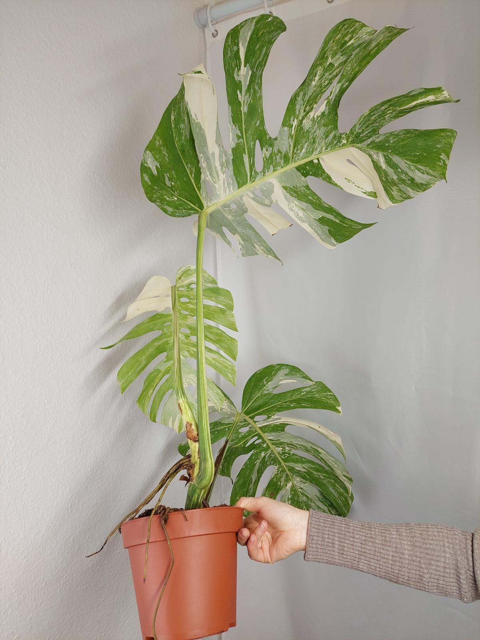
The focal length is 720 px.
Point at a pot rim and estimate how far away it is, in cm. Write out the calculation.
Pixel: (184, 525)
Edge pixels: (122, 534), (243, 517)
Size in pixels = √((243 - 122)² + (534 - 517)²) = 122 px
True size ≈ 15.9 cm
Depth = focal length × true size / size in pixels = 720 × 15.9 / 122 = 93.8 cm
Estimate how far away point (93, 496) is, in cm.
116.2
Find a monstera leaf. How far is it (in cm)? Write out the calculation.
Pixel: (297, 143)
Edge pixels: (141, 168), (451, 130)
Size in pixels = √((451 - 141)² + (168 - 130)²) = 312 px
True size ≈ 44.6 cm
Depth = focal length × true size / size in pixels = 720 × 44.6 / 312 = 102.9 cm
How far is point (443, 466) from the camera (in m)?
1.25
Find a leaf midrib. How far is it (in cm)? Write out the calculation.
Pixel: (270, 177)
Edge pixels: (203, 209), (351, 144)
Size in pixels = √((351 - 203)² + (209 - 144)²) = 162 px
True size ≈ 23.9 cm
Depth = focal length × true size / size in pixels = 720 × 23.9 / 162 = 106.2 cm
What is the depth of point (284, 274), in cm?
142.3
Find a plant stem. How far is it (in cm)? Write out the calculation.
Pixel: (203, 399)
Edge pixels: (200, 213), (200, 504)
Size in pixels = 504 - 213 = 291 px
True size ≈ 40.4 cm
Depth = focal length × true size / size in pixels = 720 × 40.4 / 291 = 100.0 cm
